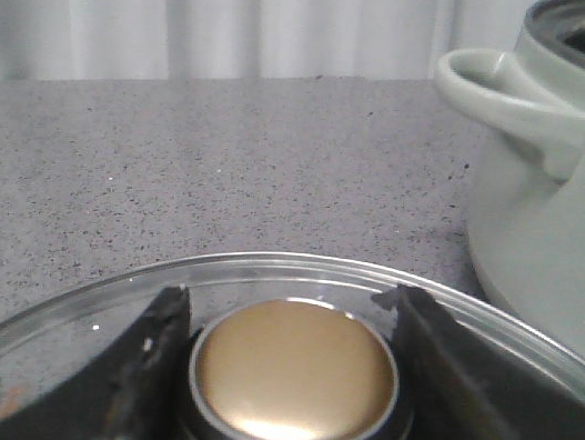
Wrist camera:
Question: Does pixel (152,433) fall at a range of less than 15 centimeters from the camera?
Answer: Yes.

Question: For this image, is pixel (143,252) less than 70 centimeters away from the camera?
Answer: Yes.

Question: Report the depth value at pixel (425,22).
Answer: 54.8 centimeters.

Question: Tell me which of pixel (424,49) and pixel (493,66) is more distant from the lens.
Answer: Pixel (424,49).

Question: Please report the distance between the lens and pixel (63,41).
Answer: 53.0 centimeters.

